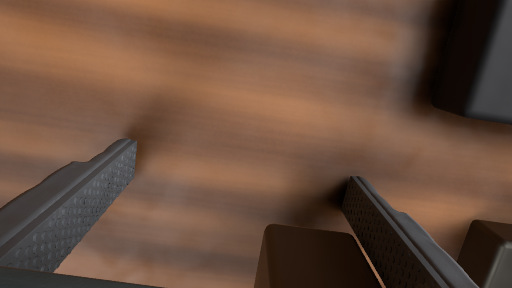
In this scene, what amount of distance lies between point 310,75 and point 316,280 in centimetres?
10.9

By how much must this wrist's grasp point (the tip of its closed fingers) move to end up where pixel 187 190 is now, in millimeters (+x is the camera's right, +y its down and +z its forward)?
(-34, 9, 3)

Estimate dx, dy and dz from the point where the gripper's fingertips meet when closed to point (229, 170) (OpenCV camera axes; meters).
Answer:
(-0.008, -0.004, 0.000)

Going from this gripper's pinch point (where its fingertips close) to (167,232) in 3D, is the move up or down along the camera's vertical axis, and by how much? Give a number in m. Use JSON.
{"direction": "down", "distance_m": 0.037}

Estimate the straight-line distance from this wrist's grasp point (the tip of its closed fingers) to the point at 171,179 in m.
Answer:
0.044

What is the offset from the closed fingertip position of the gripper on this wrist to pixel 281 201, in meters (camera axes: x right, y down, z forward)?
(0.024, 0.016, 0.006)

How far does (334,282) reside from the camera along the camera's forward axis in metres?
0.140

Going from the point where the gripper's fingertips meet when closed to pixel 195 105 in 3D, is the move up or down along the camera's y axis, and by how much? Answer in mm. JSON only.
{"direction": "up", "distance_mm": 42}

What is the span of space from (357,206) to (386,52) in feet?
0.287

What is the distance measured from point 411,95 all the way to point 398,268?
103 mm

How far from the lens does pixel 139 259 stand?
22.2cm

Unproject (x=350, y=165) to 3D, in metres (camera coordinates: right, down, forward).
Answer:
(0.058, 0.013, 0.208)

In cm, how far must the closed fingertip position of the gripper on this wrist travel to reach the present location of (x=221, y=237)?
4.5

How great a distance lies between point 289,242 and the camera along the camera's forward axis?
0.538ft

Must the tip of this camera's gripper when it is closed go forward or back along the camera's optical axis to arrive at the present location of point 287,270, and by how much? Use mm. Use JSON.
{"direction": "back", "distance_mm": 65}

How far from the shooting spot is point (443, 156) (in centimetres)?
20.8

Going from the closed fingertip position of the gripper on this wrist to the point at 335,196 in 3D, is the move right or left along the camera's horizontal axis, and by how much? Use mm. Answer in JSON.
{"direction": "right", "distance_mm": 58}

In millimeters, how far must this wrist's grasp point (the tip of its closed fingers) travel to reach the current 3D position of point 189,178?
33

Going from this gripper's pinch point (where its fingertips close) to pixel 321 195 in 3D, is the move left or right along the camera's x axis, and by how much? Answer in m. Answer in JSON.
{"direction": "right", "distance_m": 0.049}

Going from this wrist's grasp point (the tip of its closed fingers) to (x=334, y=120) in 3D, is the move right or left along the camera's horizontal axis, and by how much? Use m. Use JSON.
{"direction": "right", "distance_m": 0.054}
